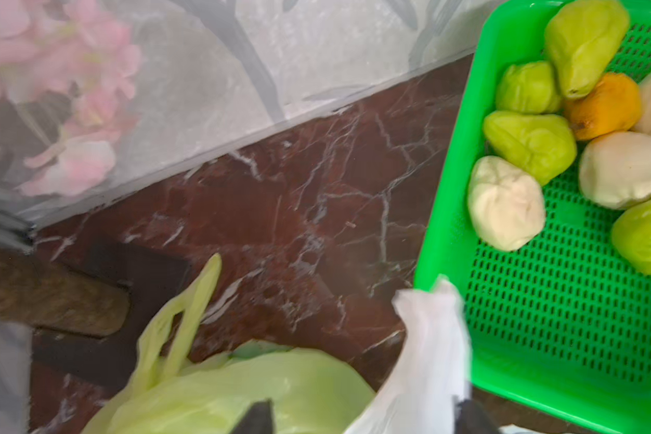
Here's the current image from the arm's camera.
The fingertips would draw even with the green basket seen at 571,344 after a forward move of 18.6 centimeters.
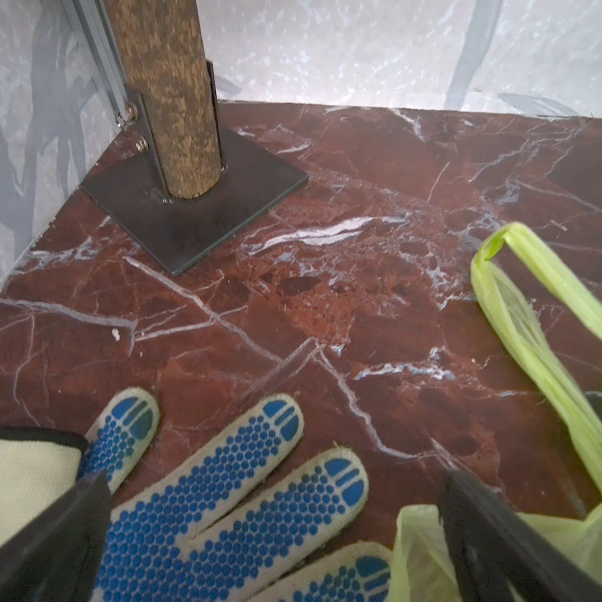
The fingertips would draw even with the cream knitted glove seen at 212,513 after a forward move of 3.1 centimeters.
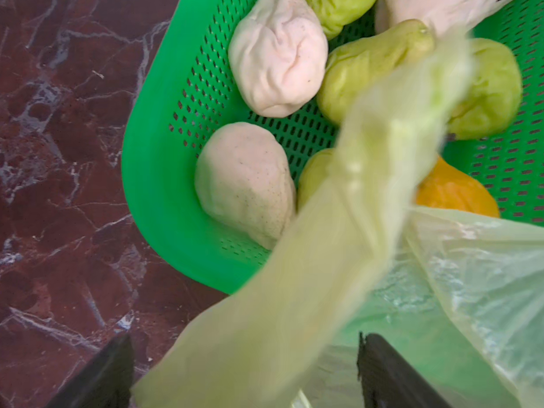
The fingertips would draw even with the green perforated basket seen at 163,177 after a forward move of 9.2 centimeters.
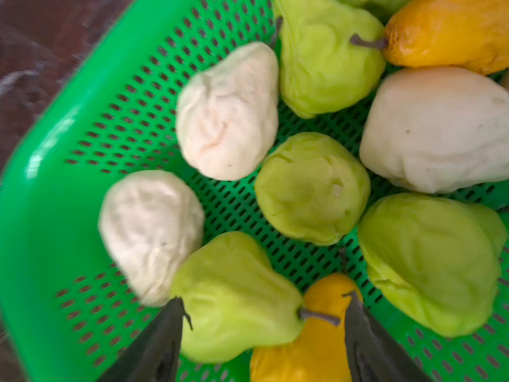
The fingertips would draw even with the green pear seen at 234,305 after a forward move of 2.2 centimeters.
